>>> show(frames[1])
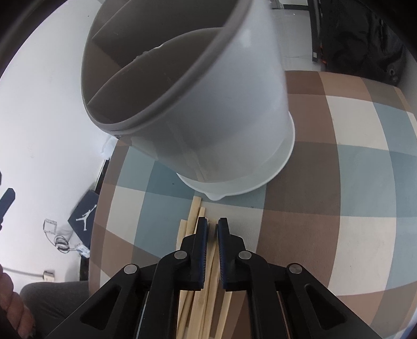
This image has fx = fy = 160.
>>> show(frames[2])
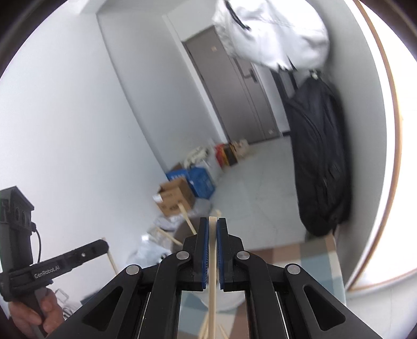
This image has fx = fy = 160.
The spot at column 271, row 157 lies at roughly 71 inches from the camera.
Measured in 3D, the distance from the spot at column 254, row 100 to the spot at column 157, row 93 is 55 inches.
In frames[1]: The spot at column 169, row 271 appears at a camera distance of 2 inches.
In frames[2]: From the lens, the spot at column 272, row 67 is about 11 inches away.
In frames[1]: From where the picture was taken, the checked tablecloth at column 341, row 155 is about 4 inches away.
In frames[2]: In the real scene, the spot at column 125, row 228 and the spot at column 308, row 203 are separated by 45 inches, point to point.
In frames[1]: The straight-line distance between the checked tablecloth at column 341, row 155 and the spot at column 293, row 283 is 4 inches.
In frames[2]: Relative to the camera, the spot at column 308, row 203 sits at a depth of 15 inches.
